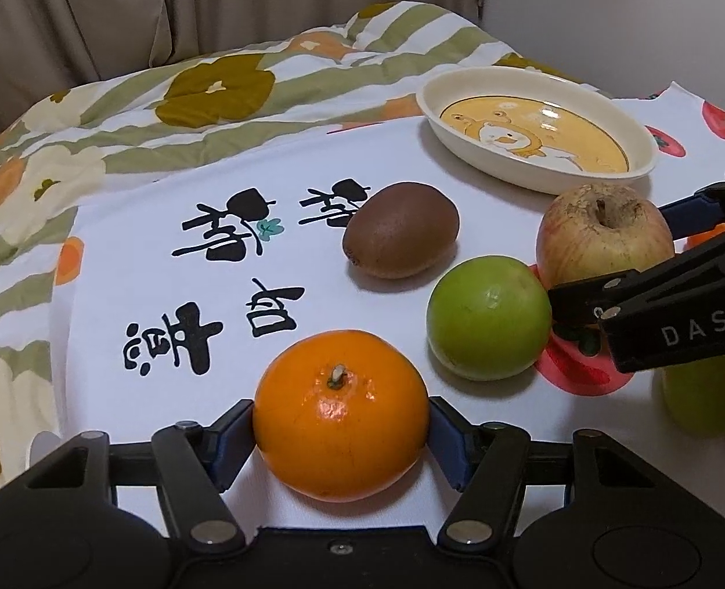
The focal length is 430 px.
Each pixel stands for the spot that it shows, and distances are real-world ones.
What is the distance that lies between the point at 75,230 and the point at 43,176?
0.588 m

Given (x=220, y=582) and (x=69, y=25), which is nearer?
(x=220, y=582)

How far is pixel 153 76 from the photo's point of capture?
2.818ft

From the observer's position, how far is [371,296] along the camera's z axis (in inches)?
8.50

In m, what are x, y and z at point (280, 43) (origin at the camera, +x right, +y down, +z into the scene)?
(-0.226, -0.719, 1.071)

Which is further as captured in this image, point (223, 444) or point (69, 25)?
point (69, 25)

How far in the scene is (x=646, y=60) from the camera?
0.778 metres

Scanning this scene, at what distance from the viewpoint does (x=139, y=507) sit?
0.137 metres

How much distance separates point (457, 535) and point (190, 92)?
97.5cm

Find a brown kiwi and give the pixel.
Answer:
[400, 238]

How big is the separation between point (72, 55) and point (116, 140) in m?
0.516

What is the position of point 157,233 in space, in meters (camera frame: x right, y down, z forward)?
(-0.132, -0.040, 0.256)

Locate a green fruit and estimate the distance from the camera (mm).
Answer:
(489, 317), 156 mm

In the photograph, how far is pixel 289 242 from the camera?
245 millimetres

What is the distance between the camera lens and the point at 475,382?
0.182 metres

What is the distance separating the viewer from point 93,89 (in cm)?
86.5

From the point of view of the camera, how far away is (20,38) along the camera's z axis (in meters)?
0.736

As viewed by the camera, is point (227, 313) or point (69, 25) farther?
point (69, 25)

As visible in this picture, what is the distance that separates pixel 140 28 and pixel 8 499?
1.181m
